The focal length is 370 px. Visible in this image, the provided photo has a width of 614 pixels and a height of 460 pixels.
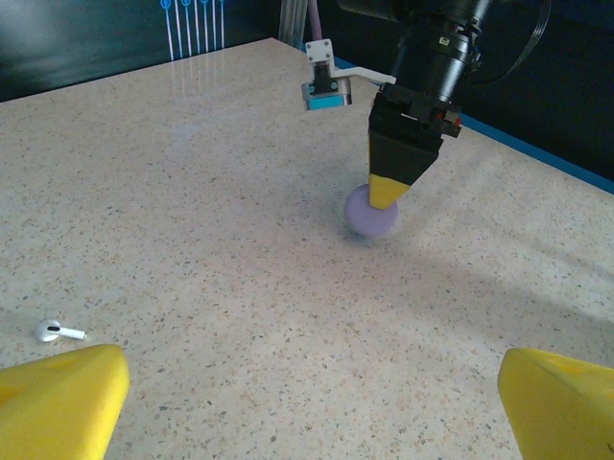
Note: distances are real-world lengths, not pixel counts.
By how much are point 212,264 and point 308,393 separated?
0.14 m

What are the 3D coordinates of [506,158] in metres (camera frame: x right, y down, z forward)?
(0.292, -0.104, 0.544)

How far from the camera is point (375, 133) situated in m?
0.30

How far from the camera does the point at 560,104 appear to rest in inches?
21.91

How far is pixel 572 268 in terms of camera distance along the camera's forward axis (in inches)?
15.57

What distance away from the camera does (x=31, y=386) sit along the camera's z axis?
0.07 meters

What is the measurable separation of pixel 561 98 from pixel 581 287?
32.6 centimetres

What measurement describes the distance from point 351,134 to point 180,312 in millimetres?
349

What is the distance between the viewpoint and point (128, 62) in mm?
564

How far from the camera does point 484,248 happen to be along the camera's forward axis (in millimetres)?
398

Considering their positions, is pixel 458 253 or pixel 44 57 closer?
pixel 458 253

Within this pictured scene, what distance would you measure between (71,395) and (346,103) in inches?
11.23

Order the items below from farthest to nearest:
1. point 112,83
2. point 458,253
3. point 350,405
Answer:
point 112,83
point 458,253
point 350,405

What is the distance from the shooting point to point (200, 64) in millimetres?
622

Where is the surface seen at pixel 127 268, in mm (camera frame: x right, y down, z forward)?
(-153, 33, 316)

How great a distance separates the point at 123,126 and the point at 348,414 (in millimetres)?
418

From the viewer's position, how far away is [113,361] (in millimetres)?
82

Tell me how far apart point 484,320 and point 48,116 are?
21.28 inches

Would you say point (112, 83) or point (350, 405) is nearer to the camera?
point (350, 405)

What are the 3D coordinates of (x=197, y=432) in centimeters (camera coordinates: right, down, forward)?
(-7.0, 12.9, 23.6)

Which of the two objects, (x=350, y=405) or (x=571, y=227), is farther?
(x=571, y=227)

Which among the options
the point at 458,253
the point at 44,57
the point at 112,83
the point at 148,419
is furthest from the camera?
the point at 112,83

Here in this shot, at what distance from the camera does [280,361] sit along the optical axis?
277mm
